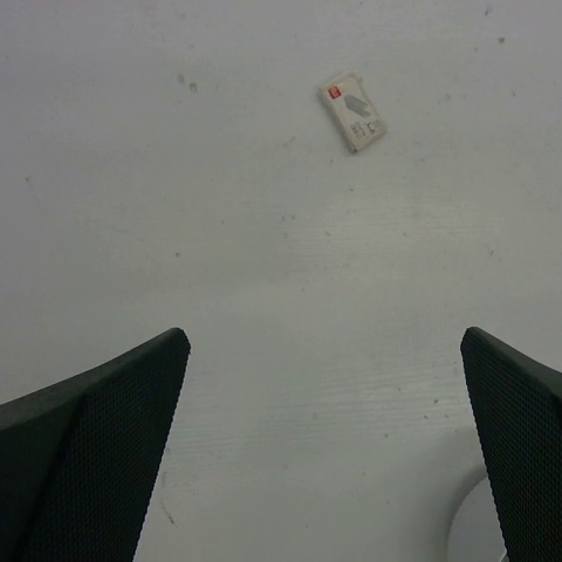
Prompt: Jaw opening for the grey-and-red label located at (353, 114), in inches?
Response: 1.2 in.

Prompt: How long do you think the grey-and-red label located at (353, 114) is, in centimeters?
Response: 5.7 cm.

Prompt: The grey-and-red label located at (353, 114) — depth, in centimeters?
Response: 35.8 cm.

